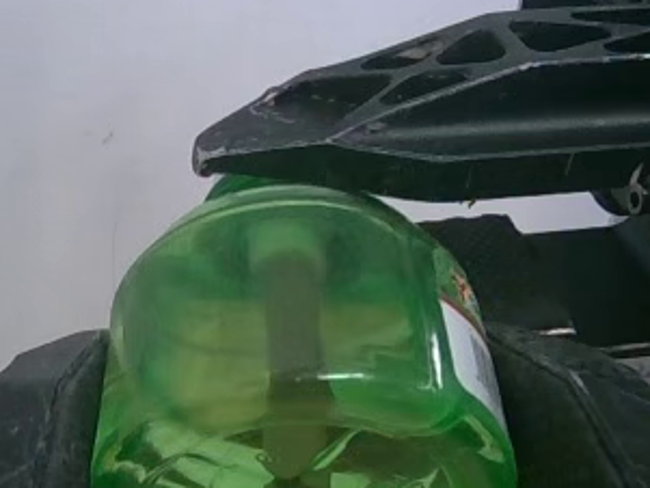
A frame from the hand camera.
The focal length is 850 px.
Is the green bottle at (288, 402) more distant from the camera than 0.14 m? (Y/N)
N
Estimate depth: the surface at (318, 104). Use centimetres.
10.5 cm
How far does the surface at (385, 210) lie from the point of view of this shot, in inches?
4.0 in
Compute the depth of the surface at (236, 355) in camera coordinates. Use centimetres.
7.9 cm
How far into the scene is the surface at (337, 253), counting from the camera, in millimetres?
91 mm
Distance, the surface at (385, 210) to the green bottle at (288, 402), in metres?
0.033 m
